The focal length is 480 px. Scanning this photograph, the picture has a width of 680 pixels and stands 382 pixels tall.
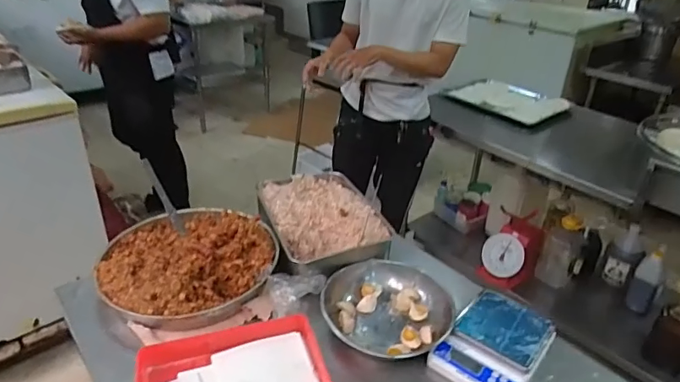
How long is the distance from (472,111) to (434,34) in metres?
0.721

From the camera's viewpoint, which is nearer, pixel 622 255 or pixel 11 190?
pixel 11 190

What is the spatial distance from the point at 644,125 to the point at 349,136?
41.10 inches

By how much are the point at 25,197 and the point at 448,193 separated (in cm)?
182.0

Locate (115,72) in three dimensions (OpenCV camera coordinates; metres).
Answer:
(-1.069, -0.562, 2.296)

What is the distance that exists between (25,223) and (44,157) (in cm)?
25.2

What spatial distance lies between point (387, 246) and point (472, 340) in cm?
27.1

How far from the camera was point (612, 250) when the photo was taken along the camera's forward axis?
6.850ft

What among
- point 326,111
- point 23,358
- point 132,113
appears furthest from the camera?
point 326,111

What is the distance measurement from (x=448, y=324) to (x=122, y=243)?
2.295 ft

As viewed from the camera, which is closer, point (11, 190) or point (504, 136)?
point (11, 190)

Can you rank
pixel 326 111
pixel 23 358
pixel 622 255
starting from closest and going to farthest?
1. pixel 23 358
2. pixel 622 255
3. pixel 326 111

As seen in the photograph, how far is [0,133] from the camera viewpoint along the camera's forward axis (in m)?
1.515

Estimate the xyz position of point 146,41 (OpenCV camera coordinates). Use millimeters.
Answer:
(-891, -688, 2221)

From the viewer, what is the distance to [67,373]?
71.95 inches

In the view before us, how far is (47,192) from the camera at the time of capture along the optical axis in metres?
1.695

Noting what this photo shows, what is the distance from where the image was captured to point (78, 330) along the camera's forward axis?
942 mm

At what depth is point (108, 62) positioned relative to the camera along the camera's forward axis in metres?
2.282

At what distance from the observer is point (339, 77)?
5.506ft

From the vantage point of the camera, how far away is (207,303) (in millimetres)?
893

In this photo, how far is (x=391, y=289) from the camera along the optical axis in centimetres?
98.7

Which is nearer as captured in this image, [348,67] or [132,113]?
[348,67]

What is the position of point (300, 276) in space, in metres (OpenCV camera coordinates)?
(-0.079, 0.171, 0.970)
